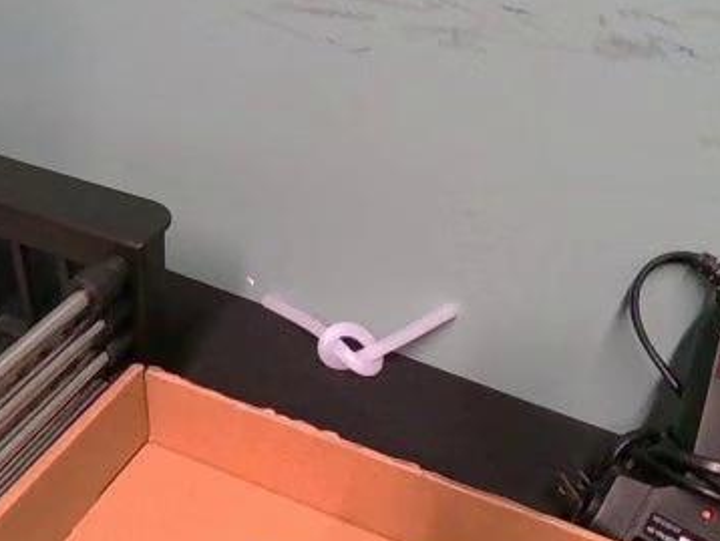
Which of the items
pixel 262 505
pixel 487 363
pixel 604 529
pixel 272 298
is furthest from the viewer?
pixel 272 298

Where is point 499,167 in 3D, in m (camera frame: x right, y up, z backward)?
(0.054, 0.039, -0.317)

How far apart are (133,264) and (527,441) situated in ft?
0.604

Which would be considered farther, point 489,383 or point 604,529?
point 489,383

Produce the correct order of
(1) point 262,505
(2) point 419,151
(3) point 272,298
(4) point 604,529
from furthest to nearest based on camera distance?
(3) point 272,298 > (2) point 419,151 > (1) point 262,505 > (4) point 604,529

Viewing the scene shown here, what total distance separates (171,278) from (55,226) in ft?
0.441

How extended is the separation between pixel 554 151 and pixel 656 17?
0.057m

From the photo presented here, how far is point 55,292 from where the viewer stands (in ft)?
1.100

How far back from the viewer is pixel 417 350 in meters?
0.383

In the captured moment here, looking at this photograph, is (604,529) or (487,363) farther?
(487,363)

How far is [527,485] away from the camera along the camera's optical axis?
1.065 ft

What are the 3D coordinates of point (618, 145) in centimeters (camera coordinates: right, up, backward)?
(9.2, 4.4, -29.3)

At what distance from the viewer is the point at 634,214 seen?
30.3cm

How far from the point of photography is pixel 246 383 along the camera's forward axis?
0.360m

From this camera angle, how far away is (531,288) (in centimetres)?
33.8

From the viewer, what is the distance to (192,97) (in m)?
0.365

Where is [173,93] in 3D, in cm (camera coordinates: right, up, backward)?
(-8.6, 8.1, -36.8)

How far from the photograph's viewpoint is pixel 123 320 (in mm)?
297

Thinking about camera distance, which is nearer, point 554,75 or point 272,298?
point 554,75

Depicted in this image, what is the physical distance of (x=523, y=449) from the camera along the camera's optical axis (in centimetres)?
34.2

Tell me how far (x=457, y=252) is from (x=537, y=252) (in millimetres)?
35

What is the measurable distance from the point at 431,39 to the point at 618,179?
8.6 cm

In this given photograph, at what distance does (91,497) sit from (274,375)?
0.107 m
